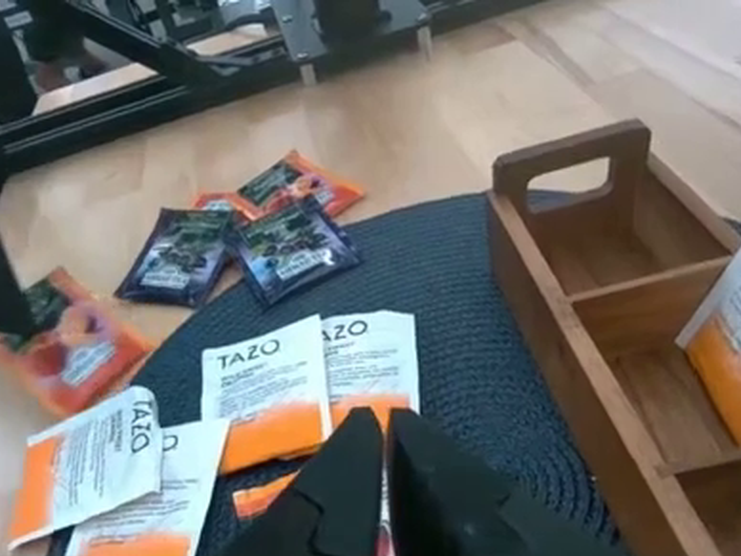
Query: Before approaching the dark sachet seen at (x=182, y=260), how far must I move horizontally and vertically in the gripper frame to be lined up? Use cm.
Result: Go 10.5 centimeters left and 3.4 centimeters down.
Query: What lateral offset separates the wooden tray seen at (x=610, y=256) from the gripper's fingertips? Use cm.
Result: 12.6 centimeters right or so.
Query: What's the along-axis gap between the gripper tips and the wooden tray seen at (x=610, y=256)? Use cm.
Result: Roughly 20.4 centimeters.
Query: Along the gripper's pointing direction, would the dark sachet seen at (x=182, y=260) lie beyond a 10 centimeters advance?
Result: yes
